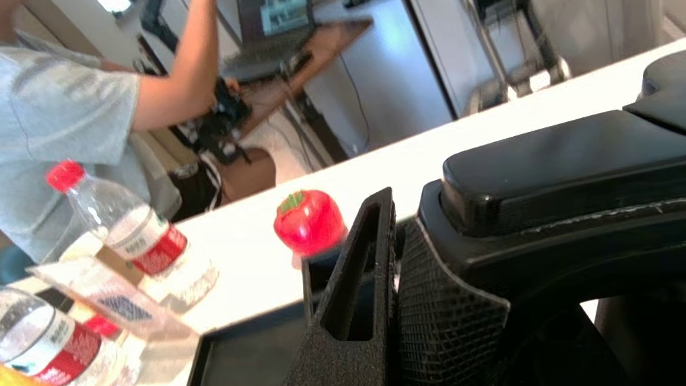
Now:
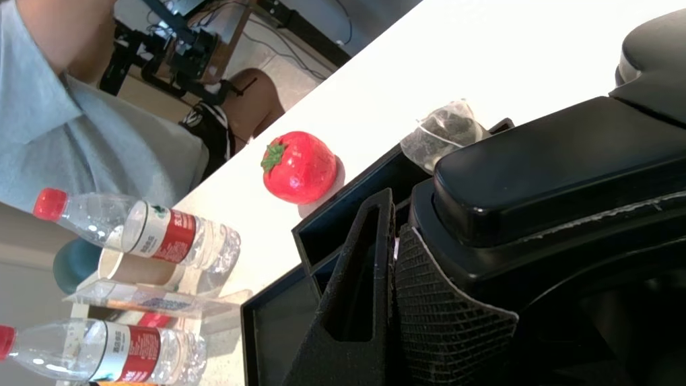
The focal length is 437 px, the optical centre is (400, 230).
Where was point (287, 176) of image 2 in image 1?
[300, 223]
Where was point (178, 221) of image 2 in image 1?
[172, 234]
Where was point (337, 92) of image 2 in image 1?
[361, 173]
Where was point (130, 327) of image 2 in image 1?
[76, 322]
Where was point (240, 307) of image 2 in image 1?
[199, 336]
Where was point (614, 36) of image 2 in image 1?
hidden
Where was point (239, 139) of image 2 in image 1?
[229, 202]
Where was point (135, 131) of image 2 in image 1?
[143, 158]
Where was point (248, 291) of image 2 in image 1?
[210, 325]
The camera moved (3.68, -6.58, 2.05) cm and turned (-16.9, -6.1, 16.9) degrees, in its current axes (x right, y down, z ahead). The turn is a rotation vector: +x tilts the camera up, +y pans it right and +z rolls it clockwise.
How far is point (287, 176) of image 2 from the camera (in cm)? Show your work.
Match in image 1: (300, 223)
Lens distortion: small
With the camera's turn undone = (300, 223) rotated by (16.9, 6.1, -16.9) degrees = (328, 117)
Shift in y = 117 - 176 = -59 px
Pixels from centre = 117 - 230 = -113 px
Depth = (focal length × move down - pixels from centre × move ahead) / shift = (437 × (-6.58) - (-113) × 2.05) / (-59) = (-2875.46 - (-231.65)) / (-59) = -2643.81 / (-59) = 44.8 cm
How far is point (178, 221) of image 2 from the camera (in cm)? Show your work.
Match in image 1: (172, 234)
Lens distortion: small
With the camera's turn undone = (172, 234) rotated by (16.9, 6.1, -16.9) degrees = (216, 166)
Shift in y = 166 - 221 = -55 px
Pixels from centre = 166 - 230 = -64 px
Depth = (focal length × move down - pixels from centre × move ahead) / shift = (437 × (-6.58) - (-64) × 2.05) / (-55) = (-2875.46 - (-131.2)) / (-55) = -2744.26 / (-55) = 49.9 cm
